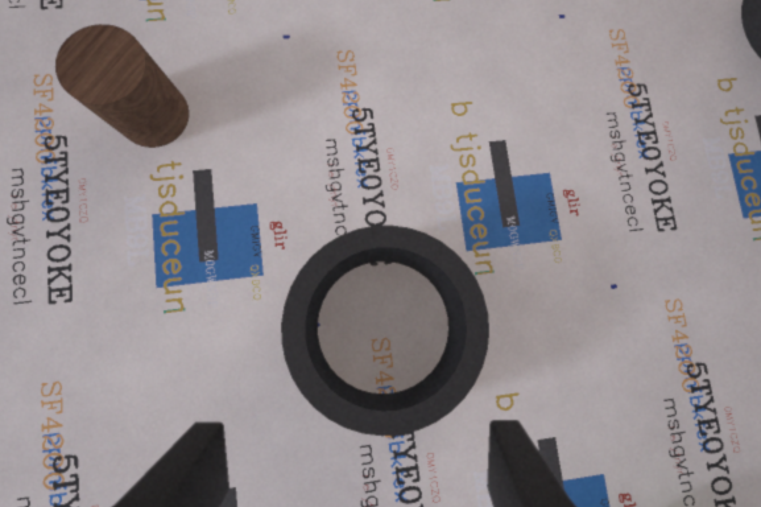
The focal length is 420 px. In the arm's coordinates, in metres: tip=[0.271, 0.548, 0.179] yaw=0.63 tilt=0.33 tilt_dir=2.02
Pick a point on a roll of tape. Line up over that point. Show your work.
Roll of tape: at (413, 399)
Going straight down, the gripper lands at: (364, 382)
Offset right in the image ≈ 0.025 m
Offset up in the image ≈ -0.003 m
Image right, in the arm's axes = (cos(yaw), sin(yaw)) = (cos(0.63), sin(0.63)) = (0.808, 0.589)
Image up, in the arm's axes = (-sin(yaw), cos(yaw)) = (-0.589, 0.808)
Move = offset right × image right + offset up × image up = 0.025 × (0.808, 0.589) + (-0.003) × (-0.589, 0.808) = (0.022, 0.012) m
Goal = tip + move = (0.271, 0.548) + (0.022, 0.012) = (0.293, 0.560) m
Distance to move = √(0.022² + 0.012²) = 0.025 m
Lined up already (within 0.02 m)? 0.025 ≥ 0.02, so no
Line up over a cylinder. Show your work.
Cylinder: at (121, 85)
Going straight down, the gripper lands at: (364, 382)
Offset right in the image ≈ -0.117 m
Offset up in the image ≈ 0.147 m
Image right, in the arm's axes = (cos(yaw), sin(yaw)) = (cos(0.63), sin(0.63)) = (0.808, 0.589)
Image up, in the arm's axes = (-sin(yaw), cos(yaw)) = (-0.589, 0.808)
Move = offset right × image right + offset up × image up = -0.117 × (0.808, 0.589) + 0.147 × (-0.589, 0.808) = (-0.181, 0.050) m
Goal = tip + move = (0.271, 0.548) + (-0.181, 0.050) = (0.090, 0.598) m
Distance to move = √((-0.181)² + 0.050²) = 0.188 m
Lined up already (within 0.02 m)? 0.188 ≥ 0.02, so no
